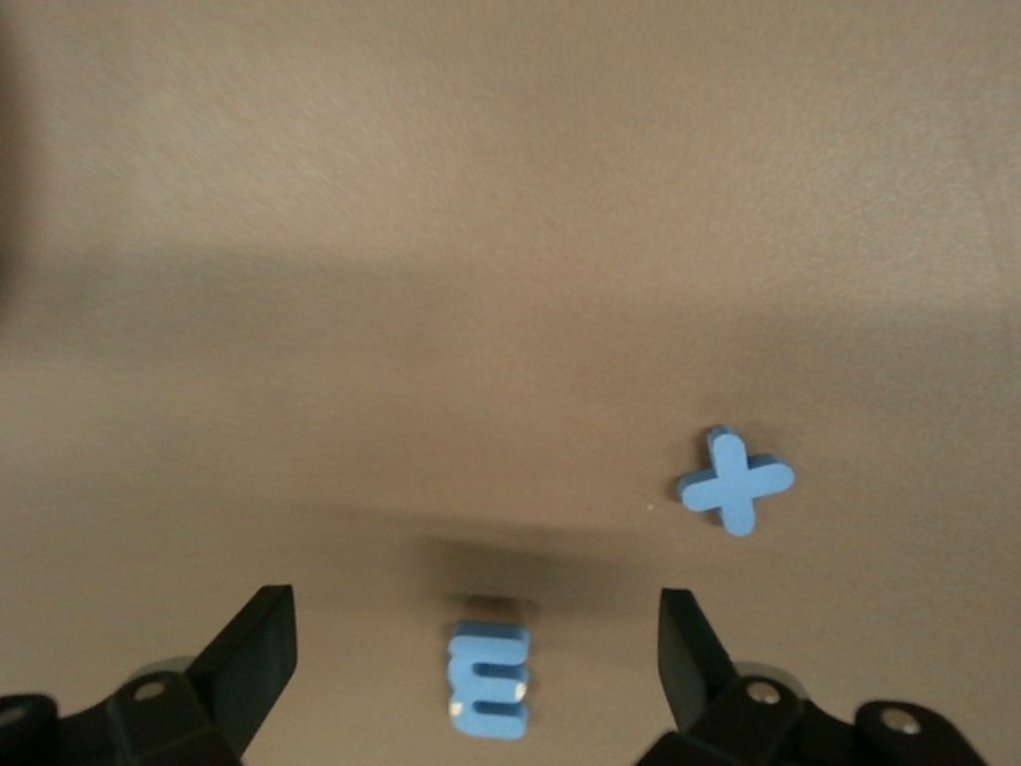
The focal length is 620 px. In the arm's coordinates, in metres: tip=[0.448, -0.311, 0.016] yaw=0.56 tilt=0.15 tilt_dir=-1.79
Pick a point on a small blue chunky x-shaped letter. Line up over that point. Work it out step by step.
Small blue chunky x-shaped letter: pixel (739, 477)
Where the gripper would land: (491, 574)
Offset right in the image ≈ 0.070 m
Offset up in the image ≈ 0.036 m
Image right, in the arm's axes = (cos(yaw), sin(yaw)) = (cos(0.56), sin(0.56)) = (0.847, 0.531)
Image up, in the arm's axes = (-sin(yaw), cos(yaw)) = (-0.531, 0.847)
Move = offset right * image right + offset up * image up = 0.070 * (0.847, 0.531) + 0.036 * (-0.531, 0.847) = (0.040, 0.068) m
New position = tip + move = (0.448, -0.311) + (0.040, 0.068) = (0.488, -0.243) m
Distance to move = sqrt(0.040^2 + 0.068^2) = 0.079 m
Lined up already (within 0.02 m)? 0.079 >= 0.02, so no
